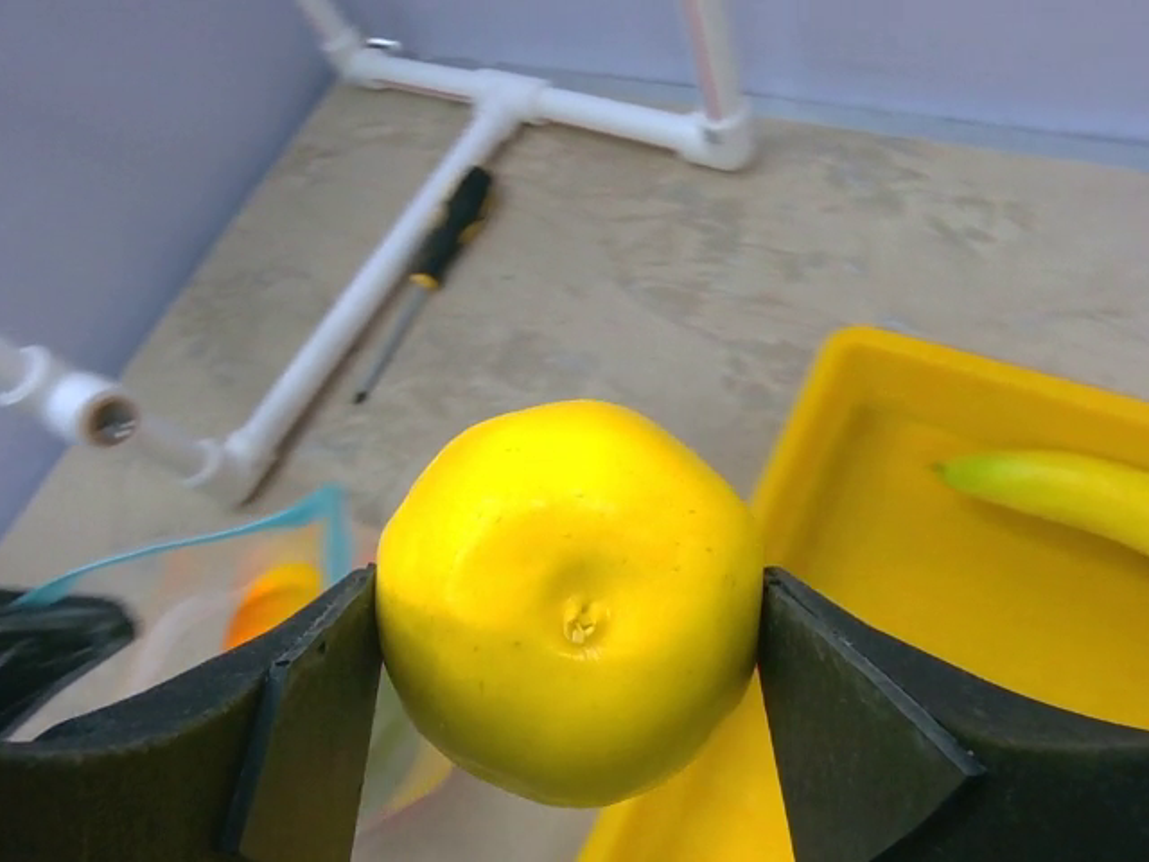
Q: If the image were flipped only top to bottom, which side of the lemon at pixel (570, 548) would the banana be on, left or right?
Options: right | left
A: right
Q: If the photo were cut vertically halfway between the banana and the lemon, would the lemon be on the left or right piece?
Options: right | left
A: left
